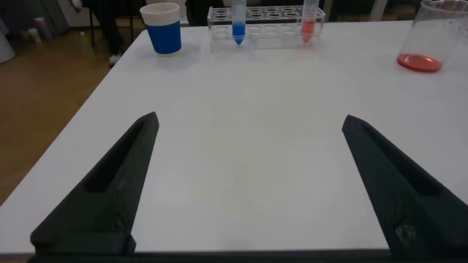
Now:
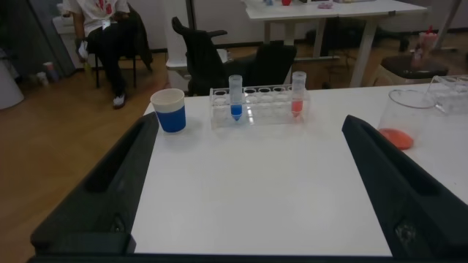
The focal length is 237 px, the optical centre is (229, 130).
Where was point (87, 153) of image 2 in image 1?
hidden
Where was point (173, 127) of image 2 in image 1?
[166, 47]
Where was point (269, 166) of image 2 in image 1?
[274, 84]
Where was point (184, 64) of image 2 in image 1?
[184, 21]
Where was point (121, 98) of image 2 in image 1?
[117, 56]
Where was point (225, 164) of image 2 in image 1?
[224, 82]
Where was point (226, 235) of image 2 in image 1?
[222, 144]
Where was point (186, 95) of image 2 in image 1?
hidden
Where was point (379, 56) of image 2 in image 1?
hidden
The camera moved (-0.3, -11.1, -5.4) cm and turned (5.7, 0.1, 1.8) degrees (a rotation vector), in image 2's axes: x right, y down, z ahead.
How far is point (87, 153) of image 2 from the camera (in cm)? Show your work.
Same point in image 1: hidden, so can't triangulate
Depth by eye ≈ 163.5 cm
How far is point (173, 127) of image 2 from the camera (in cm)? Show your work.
Same point in image 1: (166, 47)
Lens distortion: small
Corrected for the turn = (166, 47) rotated by (-5.7, -0.1, -1.8) degrees = (165, 75)
Disparity in y = 75 − 127 = -52 px
Pixels from centre = 75 − 130 = -55 px
Depth = (focal length × move down − pixels from centre × move ahead) ÷ disparity = (237 × (-11.1) − (-55) × (-5.4)) ÷ (-52) = (-2630.7 − 297) ÷ (-52) = -2927.7 ÷ (-52) = 56.3 cm
